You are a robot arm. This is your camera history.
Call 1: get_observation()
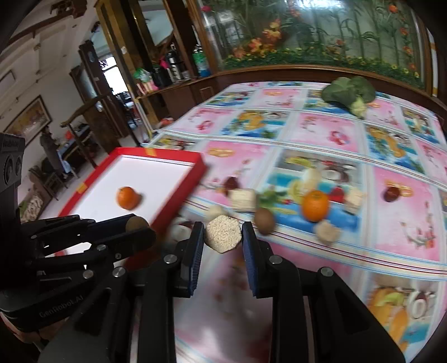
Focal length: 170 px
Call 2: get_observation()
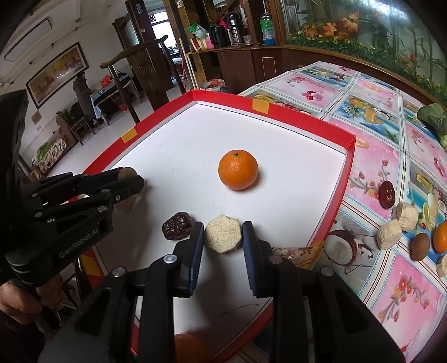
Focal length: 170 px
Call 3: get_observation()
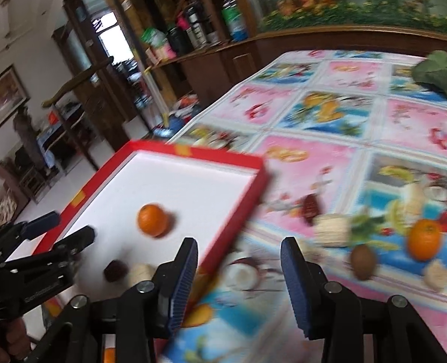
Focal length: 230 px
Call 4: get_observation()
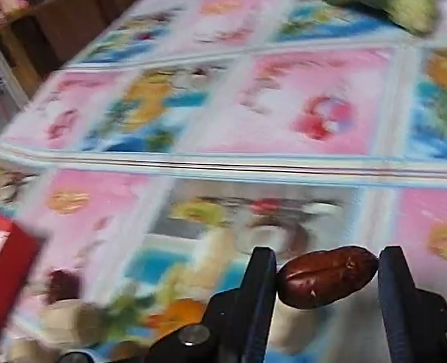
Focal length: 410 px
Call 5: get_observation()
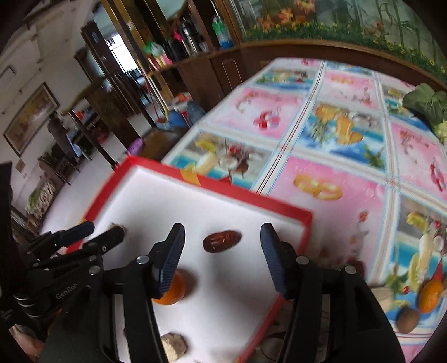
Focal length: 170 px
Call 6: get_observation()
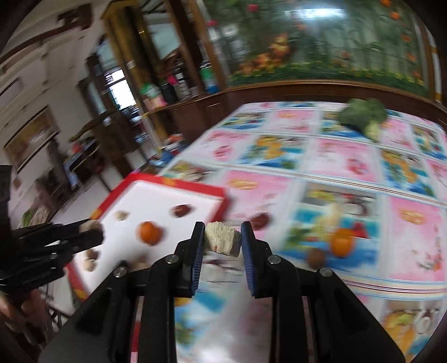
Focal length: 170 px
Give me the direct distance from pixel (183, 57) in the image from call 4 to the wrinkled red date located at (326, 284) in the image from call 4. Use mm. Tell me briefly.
Estimated: 345 mm.
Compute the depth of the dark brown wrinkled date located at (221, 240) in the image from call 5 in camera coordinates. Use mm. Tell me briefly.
Roughly 137 mm.
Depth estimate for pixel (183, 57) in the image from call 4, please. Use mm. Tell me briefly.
Looks like 410 mm.
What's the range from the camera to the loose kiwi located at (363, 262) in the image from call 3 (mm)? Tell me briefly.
Maybe 126 mm.
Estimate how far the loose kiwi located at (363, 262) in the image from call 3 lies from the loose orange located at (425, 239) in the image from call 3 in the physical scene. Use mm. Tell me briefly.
About 51 mm apart.
